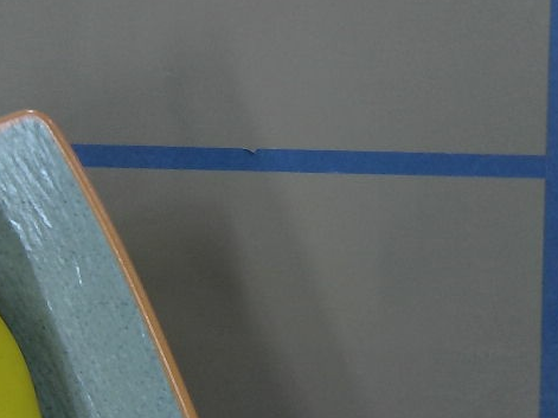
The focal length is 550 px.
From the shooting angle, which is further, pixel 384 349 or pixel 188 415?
pixel 384 349

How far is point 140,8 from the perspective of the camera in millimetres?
246

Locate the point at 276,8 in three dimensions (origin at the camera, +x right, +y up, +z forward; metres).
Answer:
(-0.001, 0.089, 0.247)

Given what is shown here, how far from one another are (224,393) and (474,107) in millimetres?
170

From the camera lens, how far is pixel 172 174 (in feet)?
0.805

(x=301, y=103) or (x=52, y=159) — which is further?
(x=301, y=103)

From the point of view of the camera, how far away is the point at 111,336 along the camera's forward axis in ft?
0.622

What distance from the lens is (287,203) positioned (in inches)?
9.70

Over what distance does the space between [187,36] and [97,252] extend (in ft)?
0.370

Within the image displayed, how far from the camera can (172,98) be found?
24.6 centimetres

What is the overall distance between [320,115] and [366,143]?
0.024 meters

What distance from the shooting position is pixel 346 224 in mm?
247

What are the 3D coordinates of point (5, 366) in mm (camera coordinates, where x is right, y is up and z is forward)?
(-94, -54, 185)

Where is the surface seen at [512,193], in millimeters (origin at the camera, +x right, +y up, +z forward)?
(104, 7, 248)

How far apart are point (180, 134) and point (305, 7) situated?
3.11 inches

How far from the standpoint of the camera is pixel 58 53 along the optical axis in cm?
24.5

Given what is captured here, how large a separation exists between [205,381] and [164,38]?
6.10 inches

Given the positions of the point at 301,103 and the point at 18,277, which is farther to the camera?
the point at 301,103

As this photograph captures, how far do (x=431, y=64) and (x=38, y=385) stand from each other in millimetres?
209

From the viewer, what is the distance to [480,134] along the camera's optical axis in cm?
24.8

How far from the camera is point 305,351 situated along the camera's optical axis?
24.6cm
